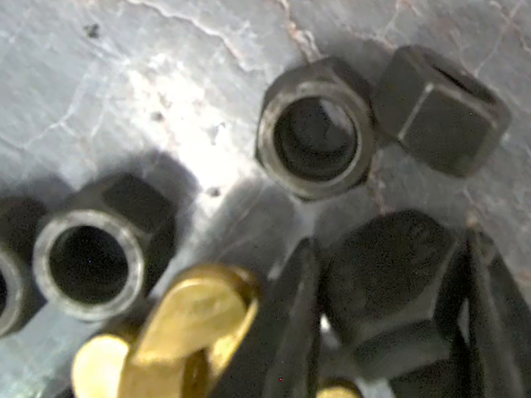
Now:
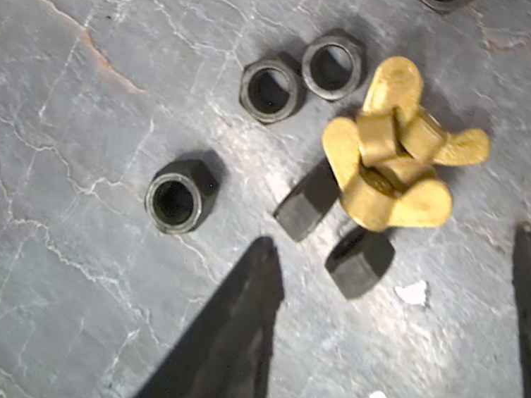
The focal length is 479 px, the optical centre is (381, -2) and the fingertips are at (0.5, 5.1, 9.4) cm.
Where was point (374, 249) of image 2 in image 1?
out of view
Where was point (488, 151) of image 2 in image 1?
out of view
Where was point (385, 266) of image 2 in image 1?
out of view
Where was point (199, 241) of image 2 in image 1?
out of view
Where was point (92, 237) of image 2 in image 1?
out of view
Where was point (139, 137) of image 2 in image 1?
out of view
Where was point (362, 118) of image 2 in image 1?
[132, 370]
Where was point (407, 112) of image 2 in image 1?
[220, 360]
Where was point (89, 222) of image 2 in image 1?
out of view
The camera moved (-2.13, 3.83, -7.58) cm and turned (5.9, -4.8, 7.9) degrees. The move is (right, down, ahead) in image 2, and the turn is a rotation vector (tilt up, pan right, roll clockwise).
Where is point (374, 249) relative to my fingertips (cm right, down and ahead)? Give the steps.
Match in image 1: out of view, so can't triangulate
Estimated depth ≈ 15.5 cm
Right of the camera ≈ -0.3 cm
Down from the camera ≈ 7.6 cm
Offset = (right, down, depth) - fingertips = (-0.3, 7.6, 15.5) - (0.5, 5.1, 9.4) = (-0.8, 2.5, 6.1) cm
Would closing now pinch that exact spot? no
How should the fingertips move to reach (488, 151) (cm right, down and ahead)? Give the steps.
Match in image 1: out of view, so can't triangulate
Estimated depth ≈ 16.0 cm
Right of the camera ≈ 3.6 cm
Down from the camera ≈ 4.8 cm
Offset = (right, down, depth) - fingertips = (3.6, 4.8, 16.0) - (0.5, 5.1, 9.4) = (3.1, -0.3, 6.6) cm
Would closing now pinch that exact spot? no
